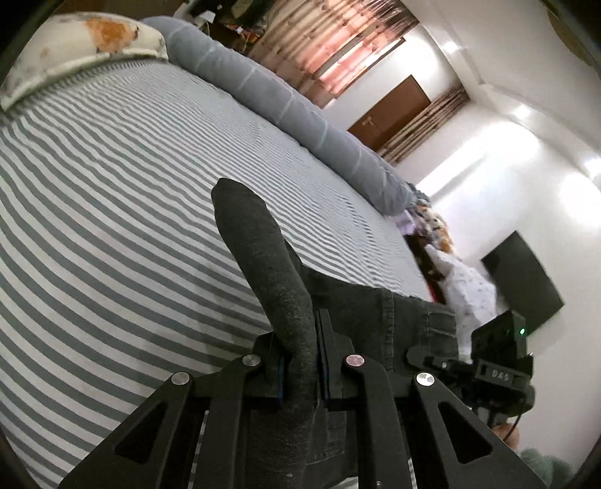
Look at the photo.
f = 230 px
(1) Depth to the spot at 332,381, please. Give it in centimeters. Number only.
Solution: 7.5
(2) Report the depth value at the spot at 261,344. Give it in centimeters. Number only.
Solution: 9.5
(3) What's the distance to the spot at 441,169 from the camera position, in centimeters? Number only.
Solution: 282.1
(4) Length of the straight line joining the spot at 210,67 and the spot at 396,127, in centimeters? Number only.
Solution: 362.0
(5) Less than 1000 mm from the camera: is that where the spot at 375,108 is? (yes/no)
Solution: no
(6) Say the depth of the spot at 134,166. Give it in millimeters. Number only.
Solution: 214
